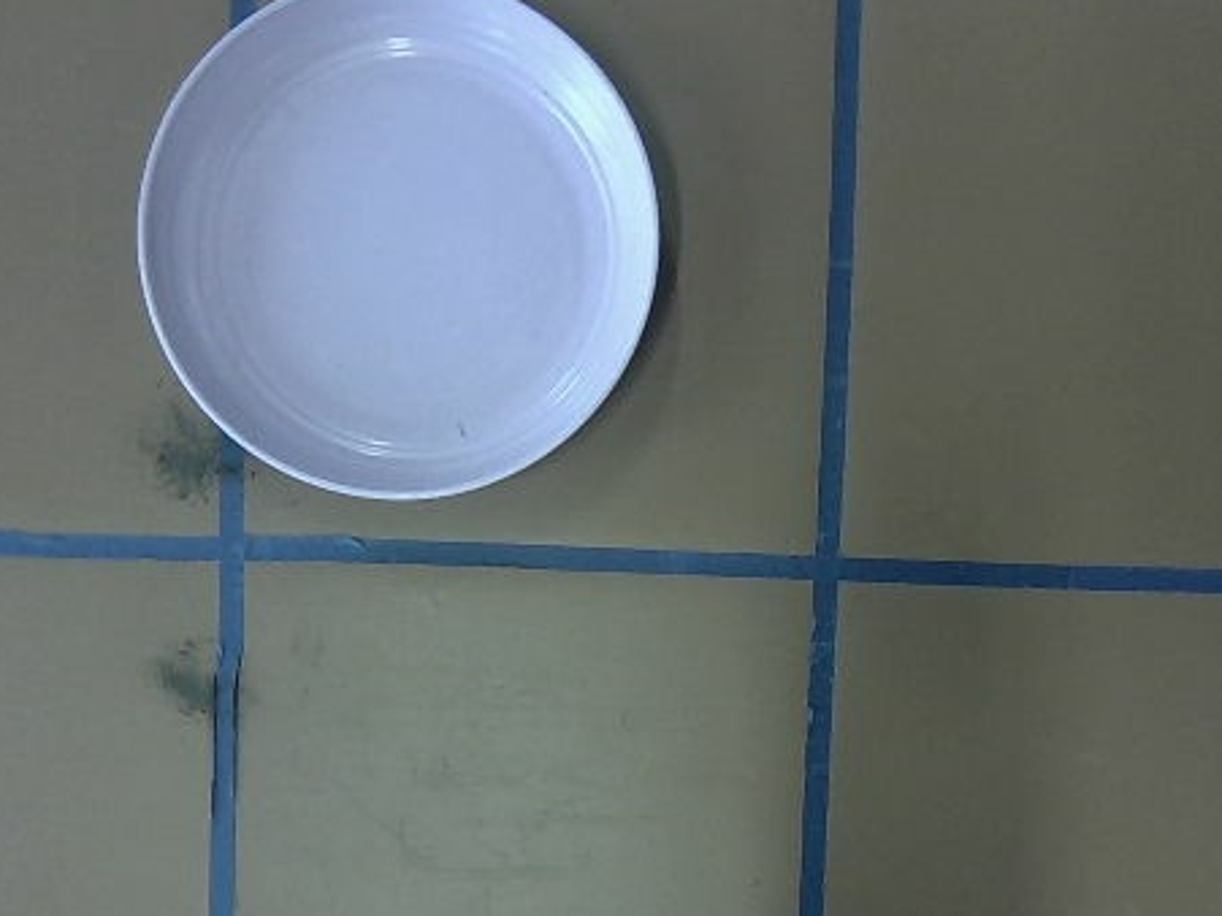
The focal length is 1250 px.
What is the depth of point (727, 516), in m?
0.501
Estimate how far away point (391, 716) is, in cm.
50.6
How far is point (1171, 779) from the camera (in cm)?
50.4
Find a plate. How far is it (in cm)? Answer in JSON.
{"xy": [402, 196], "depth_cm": 49.4}
